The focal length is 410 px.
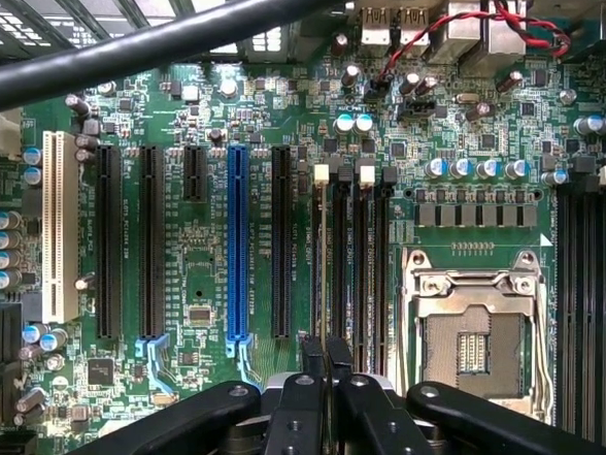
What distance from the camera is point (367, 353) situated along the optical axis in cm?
19.8

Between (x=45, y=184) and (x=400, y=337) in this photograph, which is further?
(x=400, y=337)

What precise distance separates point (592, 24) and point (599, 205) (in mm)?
86

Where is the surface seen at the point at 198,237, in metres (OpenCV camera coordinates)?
(-0.051, 0.005, 0.196)

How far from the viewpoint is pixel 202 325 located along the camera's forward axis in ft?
0.643

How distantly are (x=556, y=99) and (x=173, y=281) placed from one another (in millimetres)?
213

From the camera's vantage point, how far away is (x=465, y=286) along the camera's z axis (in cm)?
20.1

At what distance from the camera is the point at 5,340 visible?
177mm

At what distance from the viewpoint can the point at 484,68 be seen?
0.195m

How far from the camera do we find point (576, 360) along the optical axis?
206 mm

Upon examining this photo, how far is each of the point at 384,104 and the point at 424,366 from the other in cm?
13.1

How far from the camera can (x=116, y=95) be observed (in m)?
0.194

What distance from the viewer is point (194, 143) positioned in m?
0.196

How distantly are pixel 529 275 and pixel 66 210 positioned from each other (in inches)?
8.81

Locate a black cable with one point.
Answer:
(170,37)

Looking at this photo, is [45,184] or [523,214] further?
[523,214]

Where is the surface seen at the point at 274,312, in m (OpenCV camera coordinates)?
(-0.014, 0.041, 0.195)

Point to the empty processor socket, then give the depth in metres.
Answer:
[473, 325], 0.202 metres
